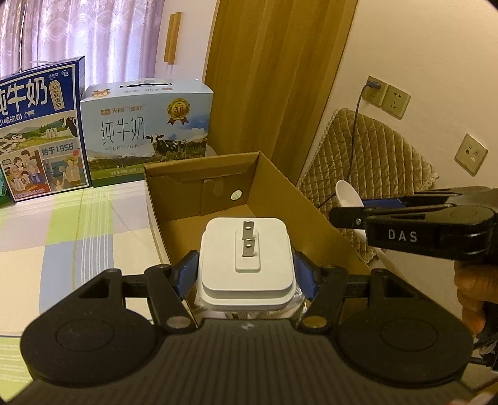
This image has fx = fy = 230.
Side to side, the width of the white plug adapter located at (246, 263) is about 5.5 cm.
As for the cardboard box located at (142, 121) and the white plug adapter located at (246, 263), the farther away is the cardboard box.
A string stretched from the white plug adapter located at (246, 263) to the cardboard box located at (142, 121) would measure 39.7 cm.
